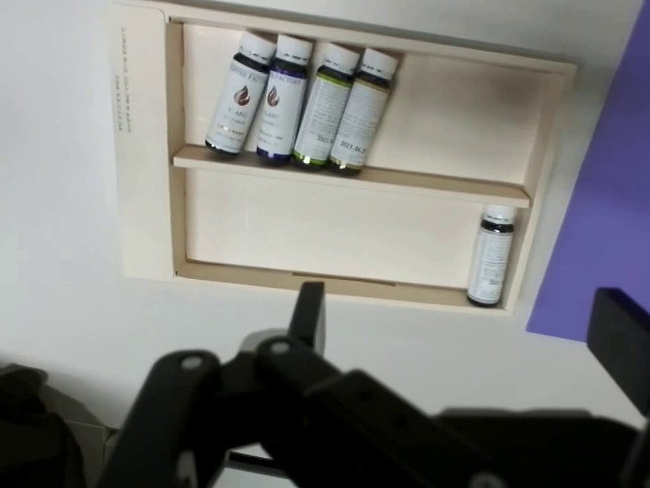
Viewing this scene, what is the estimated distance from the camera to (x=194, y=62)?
0.337m

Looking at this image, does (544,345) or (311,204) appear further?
(544,345)

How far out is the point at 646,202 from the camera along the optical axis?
1.144 feet

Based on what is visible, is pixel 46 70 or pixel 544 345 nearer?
pixel 46 70

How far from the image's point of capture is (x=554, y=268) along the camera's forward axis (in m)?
0.374

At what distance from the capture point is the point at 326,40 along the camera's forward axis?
1.032 ft

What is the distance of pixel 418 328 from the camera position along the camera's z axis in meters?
0.403

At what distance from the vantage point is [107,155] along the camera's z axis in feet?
1.202

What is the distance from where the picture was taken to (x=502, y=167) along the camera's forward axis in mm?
348

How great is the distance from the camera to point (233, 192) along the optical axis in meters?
0.369

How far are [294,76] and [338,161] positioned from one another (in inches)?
2.35

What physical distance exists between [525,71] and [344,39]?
0.404ft

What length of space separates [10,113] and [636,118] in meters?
0.431

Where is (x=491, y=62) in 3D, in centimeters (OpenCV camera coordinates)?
(10.8, -11.8, 31.5)

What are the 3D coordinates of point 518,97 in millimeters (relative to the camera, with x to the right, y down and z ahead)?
(132, -100, 330)

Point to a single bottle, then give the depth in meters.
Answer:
(491, 261), 0.352 meters

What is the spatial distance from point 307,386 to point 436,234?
288 millimetres
